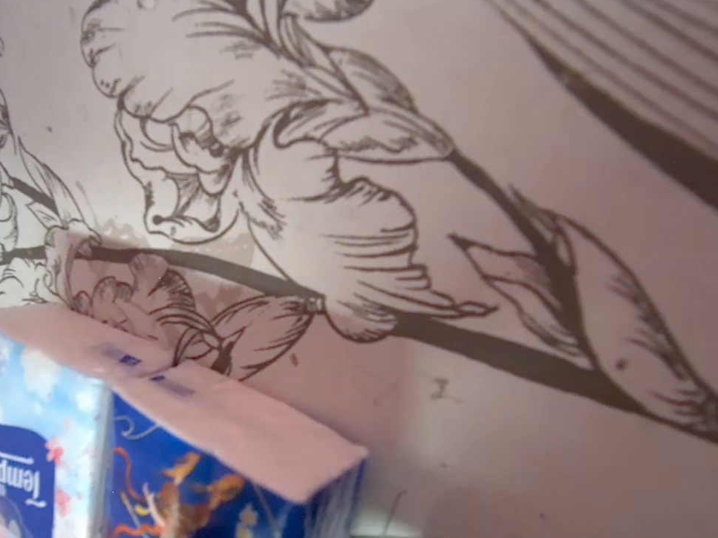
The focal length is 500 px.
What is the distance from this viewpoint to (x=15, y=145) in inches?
5.92

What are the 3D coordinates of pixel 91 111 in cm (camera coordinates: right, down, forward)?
(-7.6, -4.1, 13.4)

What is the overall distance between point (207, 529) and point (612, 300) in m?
0.08

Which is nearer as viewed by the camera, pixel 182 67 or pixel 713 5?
pixel 713 5

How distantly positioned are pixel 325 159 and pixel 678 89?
0.06 metres

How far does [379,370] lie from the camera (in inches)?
4.02

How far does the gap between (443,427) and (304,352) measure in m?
0.03

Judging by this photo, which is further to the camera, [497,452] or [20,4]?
[20,4]

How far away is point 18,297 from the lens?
0.15 metres

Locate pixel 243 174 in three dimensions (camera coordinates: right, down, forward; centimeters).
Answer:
(-2.7, -2.0, 11.4)

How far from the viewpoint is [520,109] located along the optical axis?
0.298 ft

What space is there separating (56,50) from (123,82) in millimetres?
31

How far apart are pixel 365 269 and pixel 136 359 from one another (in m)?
0.06

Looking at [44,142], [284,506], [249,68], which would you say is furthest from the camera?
[44,142]

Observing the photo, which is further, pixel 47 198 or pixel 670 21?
pixel 47 198

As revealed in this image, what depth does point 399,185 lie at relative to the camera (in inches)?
3.91

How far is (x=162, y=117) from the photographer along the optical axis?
0.12m

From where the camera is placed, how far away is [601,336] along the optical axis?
87 millimetres

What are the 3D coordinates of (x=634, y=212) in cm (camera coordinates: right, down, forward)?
(4.1, -0.8, 8.5)

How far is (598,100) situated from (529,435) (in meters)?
0.05

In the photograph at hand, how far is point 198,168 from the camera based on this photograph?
4.71 inches

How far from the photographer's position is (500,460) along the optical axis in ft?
0.31

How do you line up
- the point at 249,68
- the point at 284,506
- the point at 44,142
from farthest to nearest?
the point at 44,142 → the point at 249,68 → the point at 284,506
